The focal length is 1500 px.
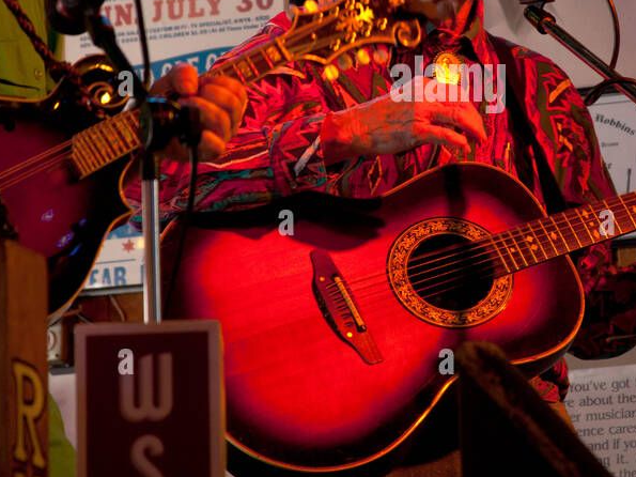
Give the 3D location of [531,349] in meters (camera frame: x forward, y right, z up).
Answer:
(2.82, 0.40, -0.21)

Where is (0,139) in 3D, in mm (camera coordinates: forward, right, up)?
(3057, -632, 199)

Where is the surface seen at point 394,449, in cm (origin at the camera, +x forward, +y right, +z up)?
(272, 14, -38)

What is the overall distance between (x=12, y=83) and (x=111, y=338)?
167cm

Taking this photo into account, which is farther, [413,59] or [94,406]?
[413,59]

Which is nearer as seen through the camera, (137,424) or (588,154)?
(137,424)

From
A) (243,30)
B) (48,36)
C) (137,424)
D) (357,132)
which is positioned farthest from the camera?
(243,30)

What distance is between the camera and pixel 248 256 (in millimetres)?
2871

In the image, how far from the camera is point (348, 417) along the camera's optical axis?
9.02 ft

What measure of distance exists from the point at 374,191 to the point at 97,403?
1.33 metres

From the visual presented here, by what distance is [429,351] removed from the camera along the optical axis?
9.23ft

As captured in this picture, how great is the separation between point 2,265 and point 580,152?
1.66 m

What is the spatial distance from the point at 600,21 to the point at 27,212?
183cm

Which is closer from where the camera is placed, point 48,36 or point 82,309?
point 48,36

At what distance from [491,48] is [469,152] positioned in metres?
0.29

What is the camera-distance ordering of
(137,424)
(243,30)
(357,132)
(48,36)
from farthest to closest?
(243,30) → (48,36) → (357,132) → (137,424)

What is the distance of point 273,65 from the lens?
2.90 metres

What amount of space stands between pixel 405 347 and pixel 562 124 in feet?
1.99

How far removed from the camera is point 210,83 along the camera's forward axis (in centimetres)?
228

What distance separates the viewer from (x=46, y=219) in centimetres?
301

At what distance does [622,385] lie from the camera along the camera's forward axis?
13.4ft

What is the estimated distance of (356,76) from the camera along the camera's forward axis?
2966 millimetres

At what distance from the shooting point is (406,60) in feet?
9.84
